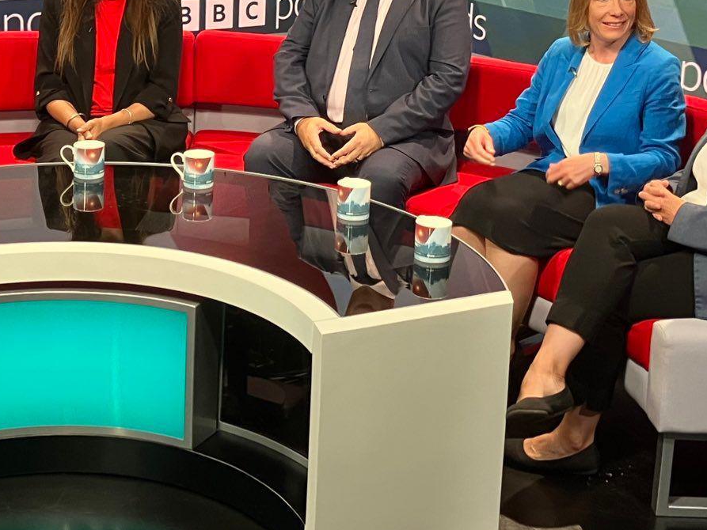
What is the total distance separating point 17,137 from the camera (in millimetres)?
5172

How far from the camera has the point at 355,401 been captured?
3.20 m

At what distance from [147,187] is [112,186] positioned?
98mm

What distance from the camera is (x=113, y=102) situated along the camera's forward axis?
16.4 ft

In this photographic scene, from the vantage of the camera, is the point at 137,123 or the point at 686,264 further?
the point at 137,123

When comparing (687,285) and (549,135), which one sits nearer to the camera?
(687,285)

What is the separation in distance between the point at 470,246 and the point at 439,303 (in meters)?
0.79

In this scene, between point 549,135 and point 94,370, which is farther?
point 549,135

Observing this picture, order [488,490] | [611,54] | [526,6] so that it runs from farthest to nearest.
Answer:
1. [526,6]
2. [611,54]
3. [488,490]

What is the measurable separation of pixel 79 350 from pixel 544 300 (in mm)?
1345

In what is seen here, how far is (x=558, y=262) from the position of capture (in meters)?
4.18

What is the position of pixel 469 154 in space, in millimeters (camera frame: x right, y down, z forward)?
(350, -338, 4516)

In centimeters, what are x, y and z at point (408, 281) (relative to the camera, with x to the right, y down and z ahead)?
(13, 4, 341)

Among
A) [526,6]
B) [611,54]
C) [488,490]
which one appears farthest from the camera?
[526,6]

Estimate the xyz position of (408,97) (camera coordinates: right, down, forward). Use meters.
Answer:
(0.18, -0.55, 4.82)

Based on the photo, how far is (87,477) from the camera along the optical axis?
3765 mm

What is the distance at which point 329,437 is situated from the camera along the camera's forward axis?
3.21 meters

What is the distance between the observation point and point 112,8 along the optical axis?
16.4ft

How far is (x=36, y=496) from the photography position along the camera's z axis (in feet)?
12.0

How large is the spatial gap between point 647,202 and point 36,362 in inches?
64.2

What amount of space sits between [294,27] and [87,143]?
50.5 inches

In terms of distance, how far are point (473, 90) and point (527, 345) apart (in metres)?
0.91

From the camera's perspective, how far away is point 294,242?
3.62m
